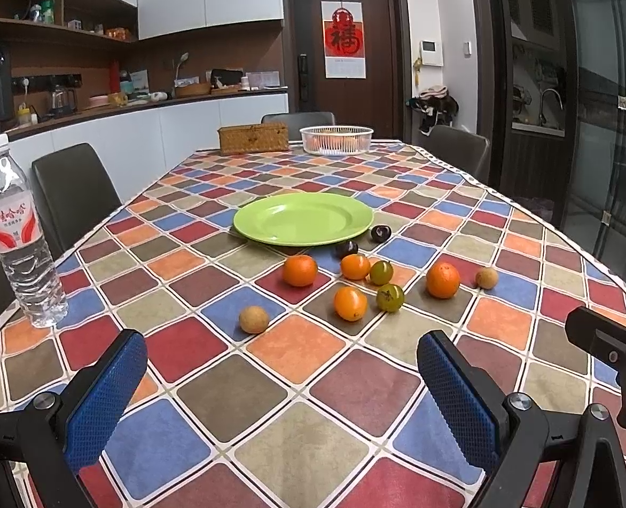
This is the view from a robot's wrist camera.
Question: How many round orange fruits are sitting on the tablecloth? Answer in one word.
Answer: Four

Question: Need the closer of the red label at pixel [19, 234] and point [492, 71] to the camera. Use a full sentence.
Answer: Looking at the red label at pixel [19, 234] and point [492, 71], what sits nearer the lens is the red label at pixel [19, 234].

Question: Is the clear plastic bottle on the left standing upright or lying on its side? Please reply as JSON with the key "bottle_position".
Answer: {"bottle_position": "upright"}

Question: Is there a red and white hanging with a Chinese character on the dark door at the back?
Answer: Yes, there is.

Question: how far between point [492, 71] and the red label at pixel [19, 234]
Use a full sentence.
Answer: distance from point [492, 71] to the red label at pixel [19, 234] is roughly 2.29 meters

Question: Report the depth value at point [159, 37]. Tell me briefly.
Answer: The image puts point [159, 37] at a depth of 1.69 meters.

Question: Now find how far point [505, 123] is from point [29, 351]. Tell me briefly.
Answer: As the crow flies, point [29, 351] to point [505, 123] is 2.36 meters.

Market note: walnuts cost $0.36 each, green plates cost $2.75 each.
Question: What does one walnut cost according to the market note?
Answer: $0.36 each

